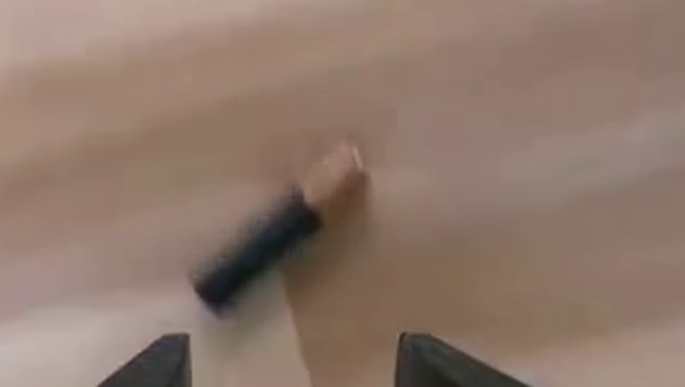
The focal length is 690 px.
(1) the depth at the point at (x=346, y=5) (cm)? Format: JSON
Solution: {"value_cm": 15.4}
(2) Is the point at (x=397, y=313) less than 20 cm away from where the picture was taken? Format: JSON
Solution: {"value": true}
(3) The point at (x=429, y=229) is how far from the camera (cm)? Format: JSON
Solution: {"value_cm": 15.6}
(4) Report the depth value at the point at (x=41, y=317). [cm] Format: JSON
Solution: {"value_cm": 15.2}
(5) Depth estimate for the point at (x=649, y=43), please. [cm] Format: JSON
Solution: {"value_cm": 15.7}
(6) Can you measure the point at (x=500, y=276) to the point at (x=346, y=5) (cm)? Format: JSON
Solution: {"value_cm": 6.7}
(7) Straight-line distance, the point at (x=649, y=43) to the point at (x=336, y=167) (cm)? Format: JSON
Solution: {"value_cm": 7.0}
